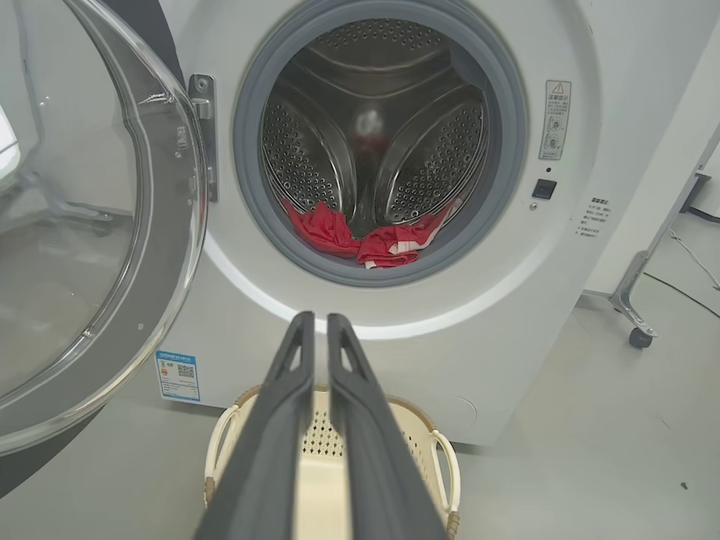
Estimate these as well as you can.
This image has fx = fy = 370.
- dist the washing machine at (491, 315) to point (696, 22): 0.35 m
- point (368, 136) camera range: 0.67 m
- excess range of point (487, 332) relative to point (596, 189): 0.10 m
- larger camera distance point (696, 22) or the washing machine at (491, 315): the washing machine at (491, 315)
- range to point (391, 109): 0.65 m
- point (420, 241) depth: 0.47 m
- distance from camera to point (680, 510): 0.62 m
